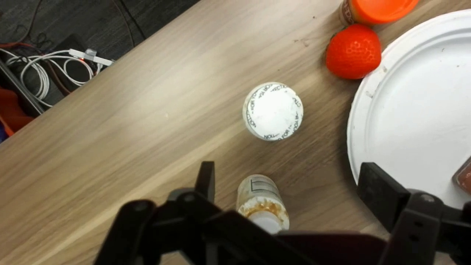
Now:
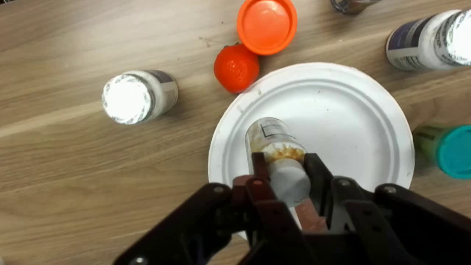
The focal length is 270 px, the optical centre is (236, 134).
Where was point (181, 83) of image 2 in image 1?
hidden
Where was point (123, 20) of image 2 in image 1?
[212, 51]
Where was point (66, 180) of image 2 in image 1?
hidden
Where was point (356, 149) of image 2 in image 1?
out of view
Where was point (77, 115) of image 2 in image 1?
[188, 164]
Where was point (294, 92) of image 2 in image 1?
[417, 59]
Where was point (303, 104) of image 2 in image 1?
[428, 69]
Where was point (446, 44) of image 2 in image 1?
out of view
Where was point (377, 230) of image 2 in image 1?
on the gripper
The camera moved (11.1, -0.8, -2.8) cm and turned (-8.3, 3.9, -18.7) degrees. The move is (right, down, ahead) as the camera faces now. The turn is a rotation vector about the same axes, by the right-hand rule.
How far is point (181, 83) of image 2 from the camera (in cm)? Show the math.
Same point in image 1: hidden, so can't triangulate
Estimated depth ≈ 29.3 cm
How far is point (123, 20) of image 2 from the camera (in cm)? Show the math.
Same point in image 1: (212, 51)
Lens distortion: small
Corrected for the turn = (212, 51) rotated by (8.3, -3.9, 18.7) degrees = (228, -1)
Parallax in x = 228 − 123 = 105 px
Pixels from centre = 228 − 236 = -8 px
Depth = (focal length × move right − pixels from centre × move ahead) / parallax = (270 × 11.1 − (-8) × (-2.8)) / 105 = (2997 − 22.4) / 105 = 2974.6 / 105 = 28.3 cm
